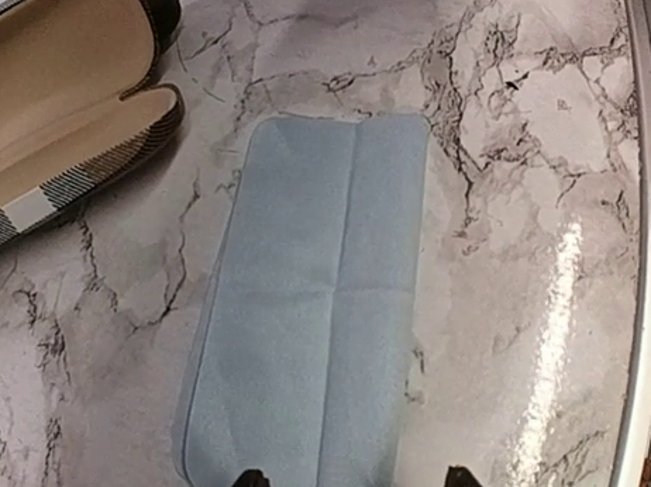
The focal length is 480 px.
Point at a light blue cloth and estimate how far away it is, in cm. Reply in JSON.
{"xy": [293, 391], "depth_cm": 13.7}
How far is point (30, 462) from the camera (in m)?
0.13
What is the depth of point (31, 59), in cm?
15.3
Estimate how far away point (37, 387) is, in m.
0.14
